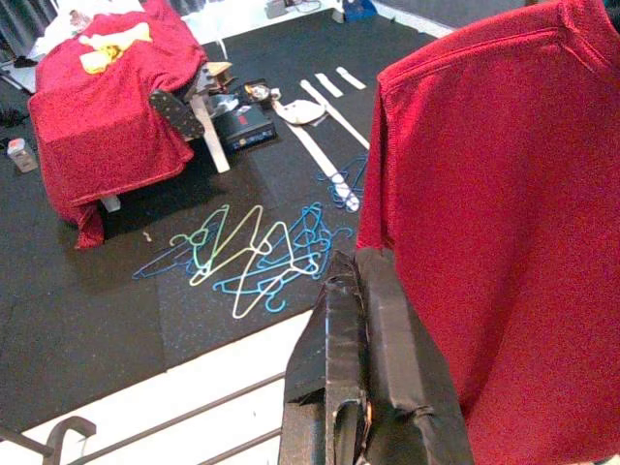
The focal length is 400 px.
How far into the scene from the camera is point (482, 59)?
310 millimetres

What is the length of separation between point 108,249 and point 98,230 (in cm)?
9.8

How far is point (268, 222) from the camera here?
131.0cm

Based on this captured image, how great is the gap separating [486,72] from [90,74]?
1.287 metres

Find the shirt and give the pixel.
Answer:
(504, 242)

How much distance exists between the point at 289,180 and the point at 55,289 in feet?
2.723

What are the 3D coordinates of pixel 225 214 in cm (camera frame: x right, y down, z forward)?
(-30.7, -6.5, 137.3)

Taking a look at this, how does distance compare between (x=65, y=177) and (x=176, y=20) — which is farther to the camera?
(x=176, y=20)

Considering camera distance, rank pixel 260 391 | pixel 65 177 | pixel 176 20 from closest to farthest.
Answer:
pixel 260 391 < pixel 65 177 < pixel 176 20

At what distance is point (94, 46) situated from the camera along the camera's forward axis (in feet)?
4.279

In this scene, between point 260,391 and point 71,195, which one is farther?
point 71,195

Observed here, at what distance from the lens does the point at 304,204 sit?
134.6 centimetres

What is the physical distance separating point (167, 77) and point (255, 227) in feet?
1.688

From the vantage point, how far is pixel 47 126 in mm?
1151

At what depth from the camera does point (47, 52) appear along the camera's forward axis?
59.04 inches

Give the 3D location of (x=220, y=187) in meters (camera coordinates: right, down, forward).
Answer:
(-0.352, -0.172, 1.490)

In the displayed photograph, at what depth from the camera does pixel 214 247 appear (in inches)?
49.85

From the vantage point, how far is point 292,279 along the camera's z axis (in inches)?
44.27
